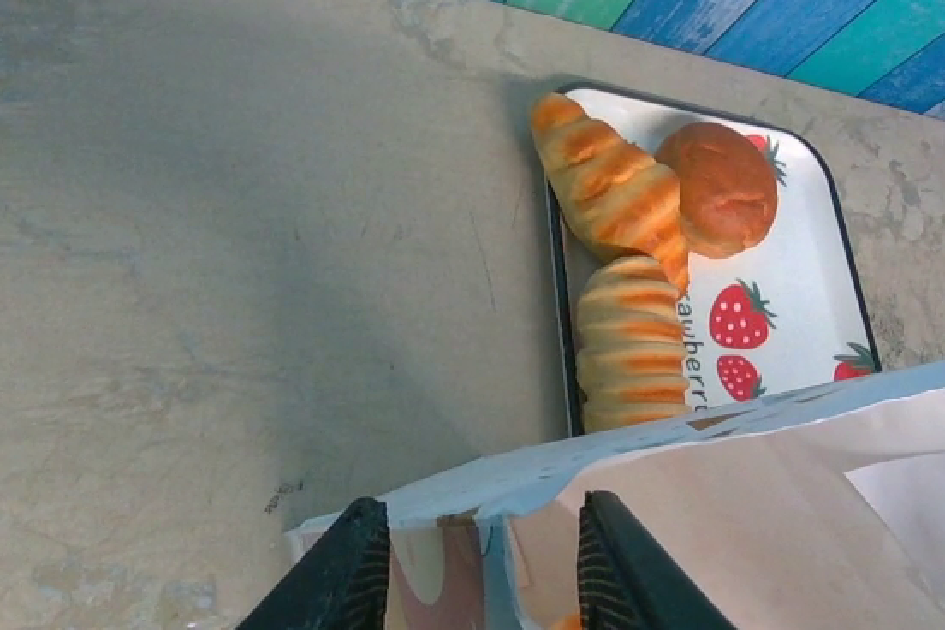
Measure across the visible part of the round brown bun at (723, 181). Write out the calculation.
Real size ~ 9.1 cm
Edges: (702, 122), (746, 247)
Size in the image = sqrt((746 - 702)**2 + (247 - 122)**2) = 133 px
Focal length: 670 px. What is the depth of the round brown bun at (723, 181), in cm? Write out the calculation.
Distance = focal length * real size / size in the image = 670 * 9.1 / 133 = 45.8 cm
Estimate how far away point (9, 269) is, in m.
0.304
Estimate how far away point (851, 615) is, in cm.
19.2
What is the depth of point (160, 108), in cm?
35.6
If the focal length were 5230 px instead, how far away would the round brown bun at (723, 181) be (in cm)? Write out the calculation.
Distance = focal length * real size / size in the image = 5230 * 9.1 / 133 = 357.8 cm
